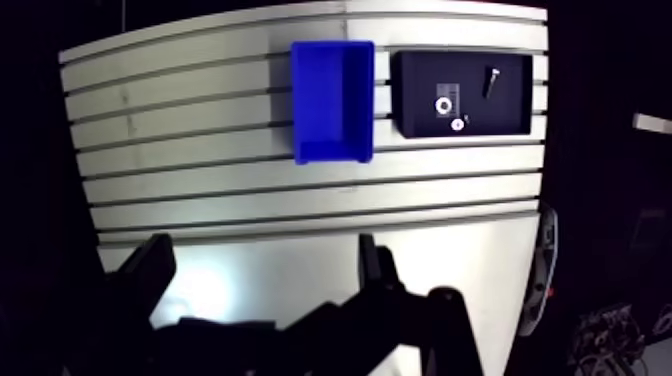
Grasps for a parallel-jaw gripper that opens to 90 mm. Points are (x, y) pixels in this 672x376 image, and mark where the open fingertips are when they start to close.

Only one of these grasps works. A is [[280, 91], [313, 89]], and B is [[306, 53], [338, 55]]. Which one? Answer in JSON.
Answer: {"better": "A", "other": "too_narrow"}

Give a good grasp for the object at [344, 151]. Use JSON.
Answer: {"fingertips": [[344, 98], [386, 119]]}

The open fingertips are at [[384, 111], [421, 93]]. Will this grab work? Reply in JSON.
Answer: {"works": true}

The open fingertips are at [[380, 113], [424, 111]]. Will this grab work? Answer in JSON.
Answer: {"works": true}

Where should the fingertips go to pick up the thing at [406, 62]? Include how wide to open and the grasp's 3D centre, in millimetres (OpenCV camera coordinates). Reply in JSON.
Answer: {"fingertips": [[388, 108], [417, 96]], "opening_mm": 46, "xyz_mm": [101, -137, 530]}

